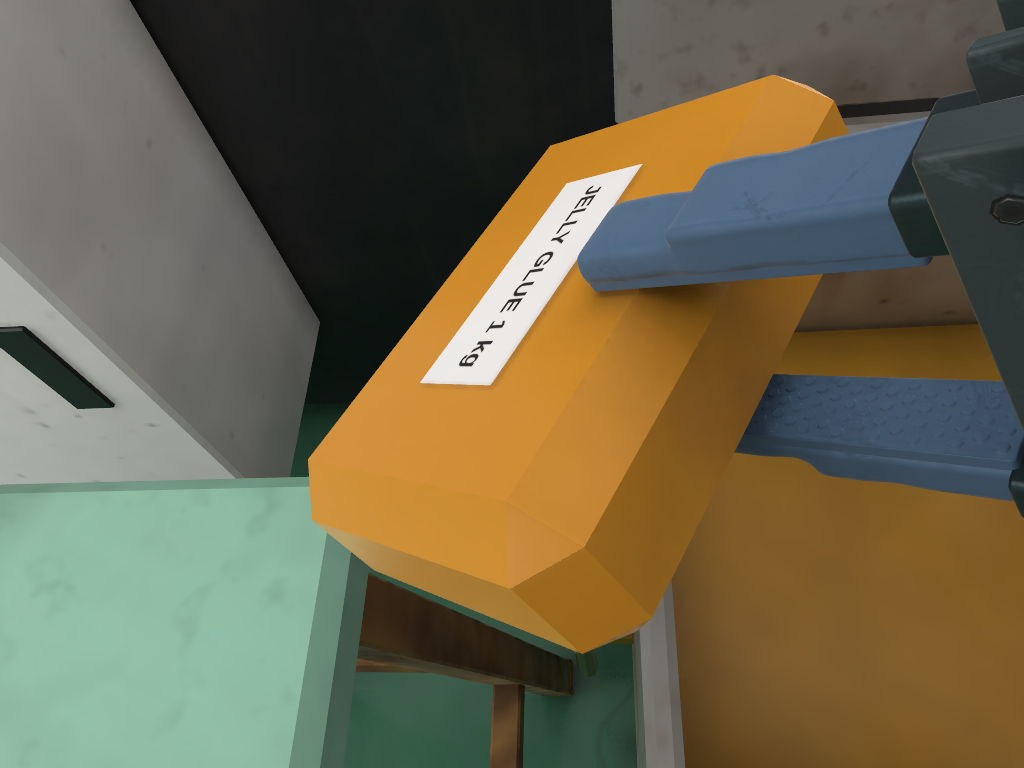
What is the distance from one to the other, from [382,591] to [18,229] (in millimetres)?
284

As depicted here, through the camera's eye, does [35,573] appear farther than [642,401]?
Yes

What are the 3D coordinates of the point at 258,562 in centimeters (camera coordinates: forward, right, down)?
(30.2, -9.8, 6.9)

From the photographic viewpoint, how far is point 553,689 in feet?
2.478

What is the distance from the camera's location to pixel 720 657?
1.588 feet

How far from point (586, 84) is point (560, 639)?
521 millimetres

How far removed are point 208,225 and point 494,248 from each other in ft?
1.561

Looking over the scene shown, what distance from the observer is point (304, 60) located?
1.926ft

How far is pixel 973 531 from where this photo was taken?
50.3 cm

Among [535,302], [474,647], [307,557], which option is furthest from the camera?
[474,647]

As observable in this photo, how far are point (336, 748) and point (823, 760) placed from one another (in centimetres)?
30.5

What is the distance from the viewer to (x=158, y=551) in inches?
12.23

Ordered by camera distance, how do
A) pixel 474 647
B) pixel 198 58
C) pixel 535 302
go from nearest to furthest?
pixel 535 302 → pixel 474 647 → pixel 198 58

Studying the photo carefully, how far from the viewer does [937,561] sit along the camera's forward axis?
0.496 meters

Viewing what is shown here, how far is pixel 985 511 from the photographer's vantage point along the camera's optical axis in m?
0.508

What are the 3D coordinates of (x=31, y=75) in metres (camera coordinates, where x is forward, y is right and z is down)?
(0.446, -0.275, -0.177)

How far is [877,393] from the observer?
178 millimetres

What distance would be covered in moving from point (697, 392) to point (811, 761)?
38.0cm

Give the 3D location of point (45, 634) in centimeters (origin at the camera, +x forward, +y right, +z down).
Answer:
(29.9, -17.9, 9.6)

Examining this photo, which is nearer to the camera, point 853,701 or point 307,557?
point 307,557

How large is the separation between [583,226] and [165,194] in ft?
1.541

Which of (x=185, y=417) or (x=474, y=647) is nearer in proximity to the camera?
(x=474, y=647)

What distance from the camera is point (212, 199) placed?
0.645 meters
